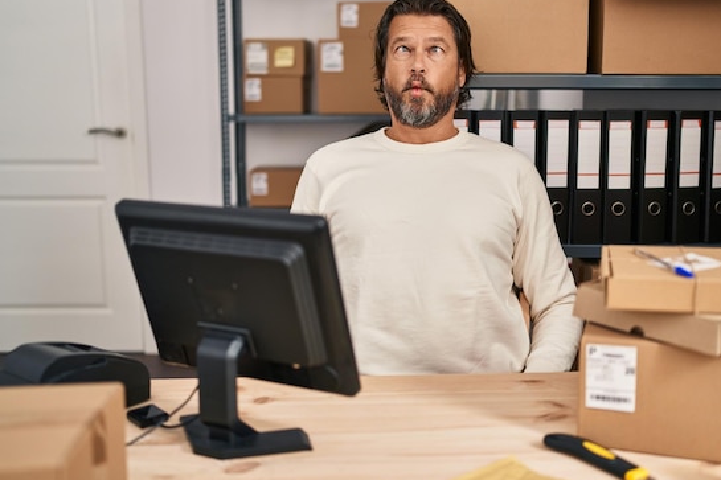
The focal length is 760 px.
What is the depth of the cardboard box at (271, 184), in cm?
325.4
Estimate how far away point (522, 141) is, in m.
2.098
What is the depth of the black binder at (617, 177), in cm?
211.9
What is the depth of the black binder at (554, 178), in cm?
210.4
